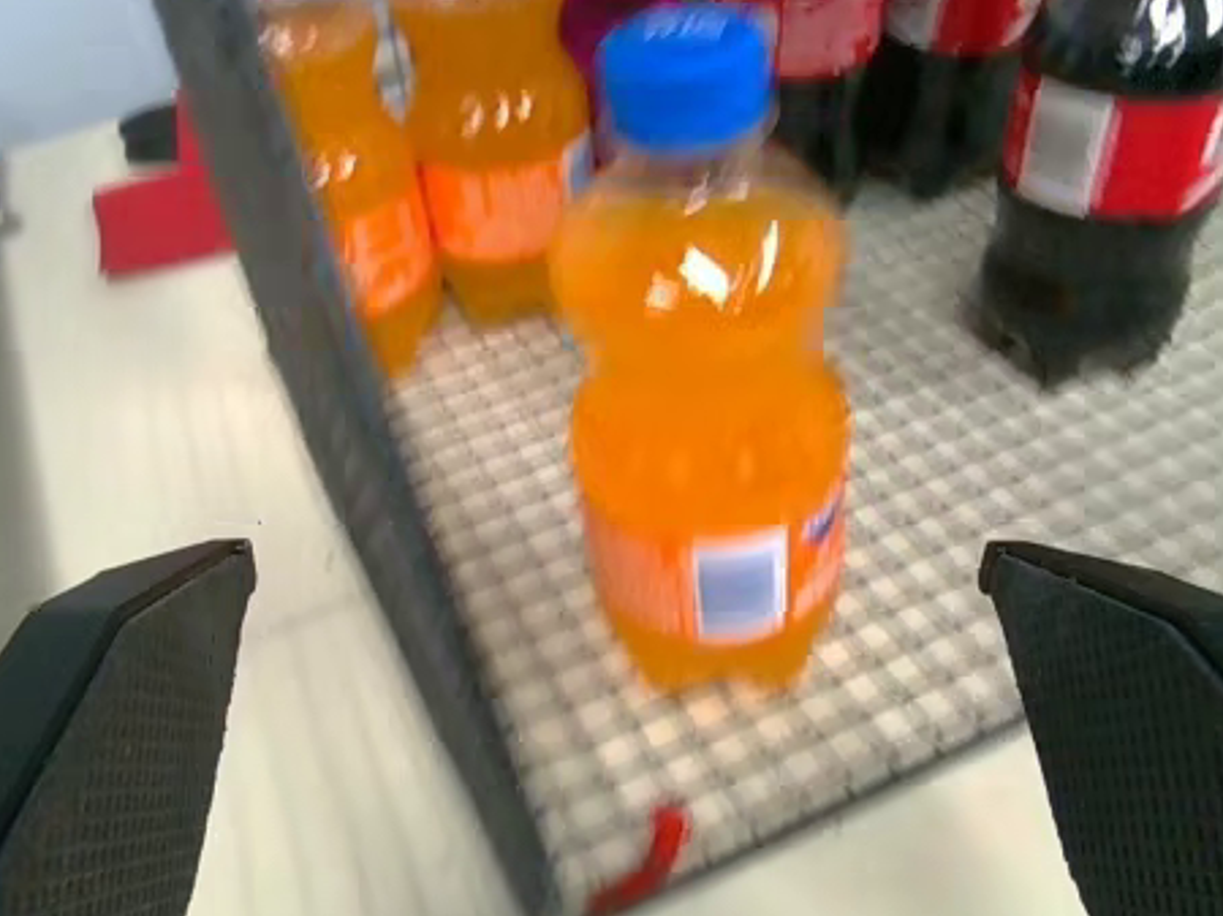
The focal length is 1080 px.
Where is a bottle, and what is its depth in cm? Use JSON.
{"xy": [697, 262], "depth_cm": 19.4}
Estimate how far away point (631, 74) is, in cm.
18.2
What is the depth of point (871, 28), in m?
0.357
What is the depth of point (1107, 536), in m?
0.301
